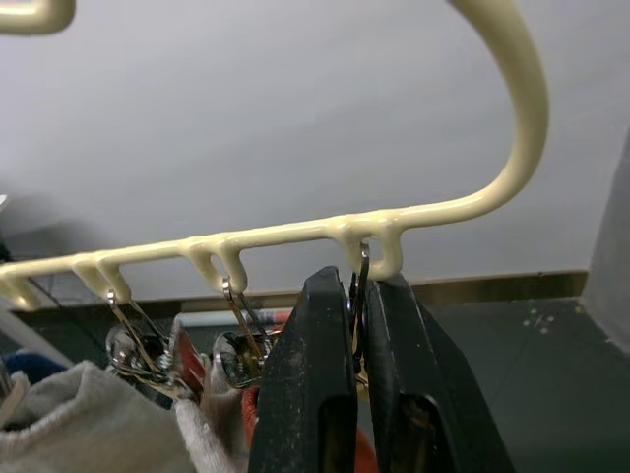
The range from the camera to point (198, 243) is 0.10 metres.
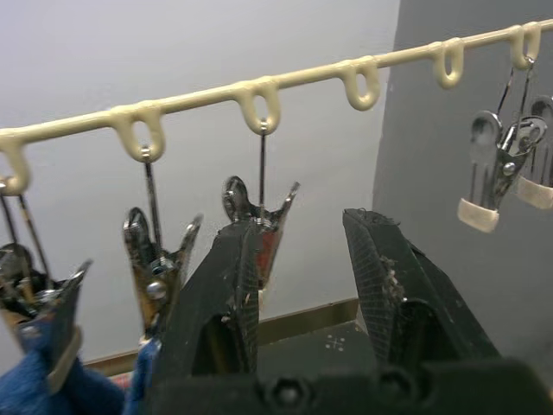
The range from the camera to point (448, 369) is 0.05 metres.
